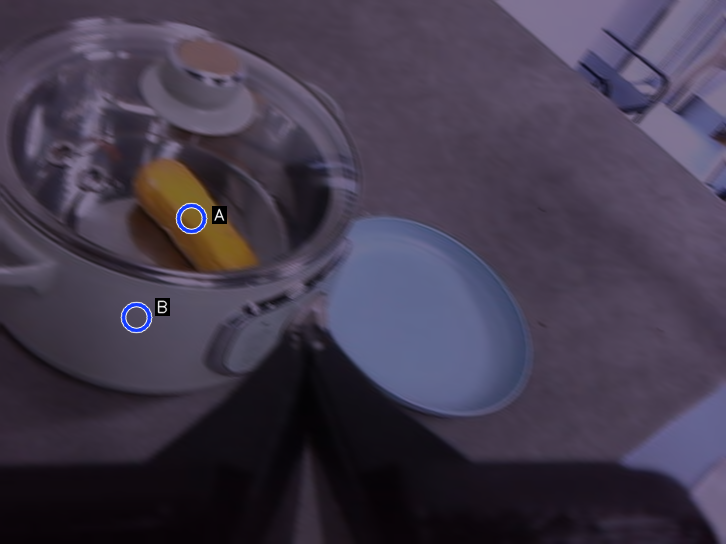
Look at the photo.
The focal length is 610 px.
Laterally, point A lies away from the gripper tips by 3.0in left.
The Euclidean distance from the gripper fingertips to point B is 8.4in.
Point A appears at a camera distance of 15.9in.
